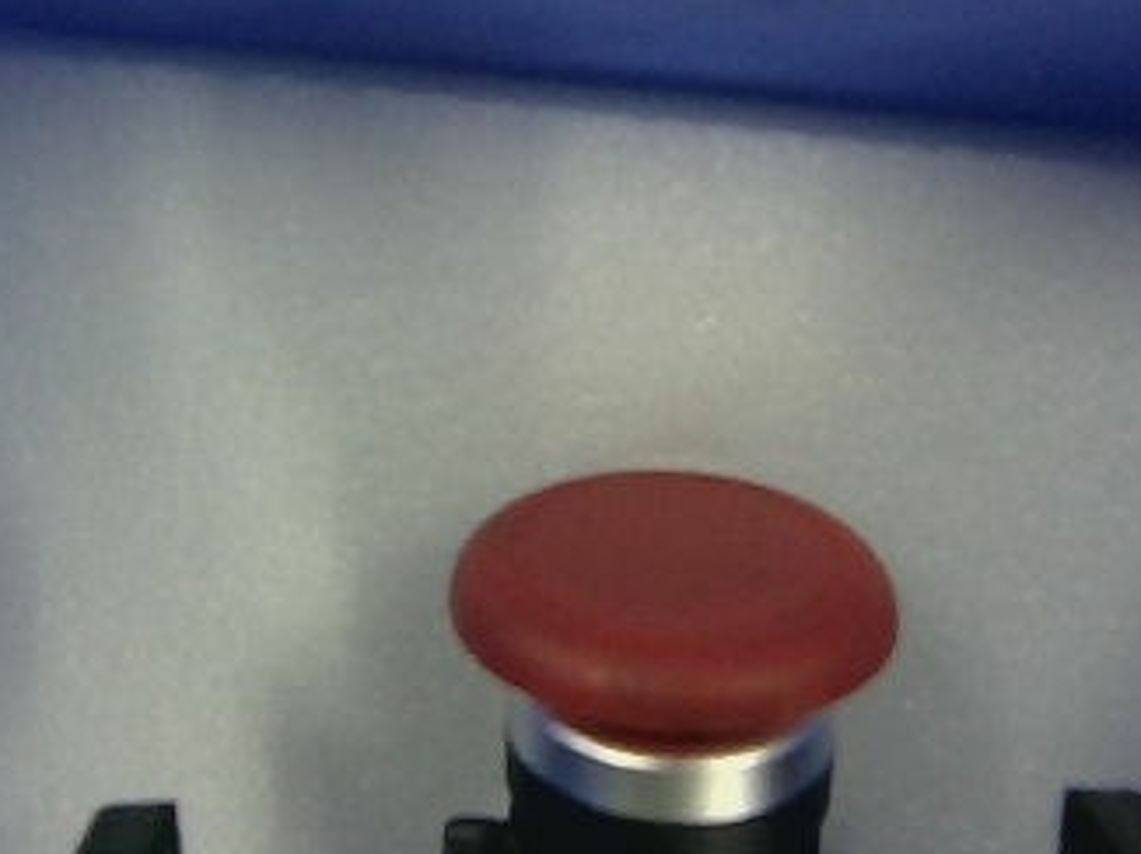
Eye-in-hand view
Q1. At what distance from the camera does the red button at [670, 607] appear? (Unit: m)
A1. 0.142 m

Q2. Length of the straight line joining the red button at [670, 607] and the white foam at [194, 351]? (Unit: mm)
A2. 54 mm

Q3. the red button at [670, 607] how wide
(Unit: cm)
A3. 4.0 cm

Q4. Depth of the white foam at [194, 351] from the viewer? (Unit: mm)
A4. 162 mm

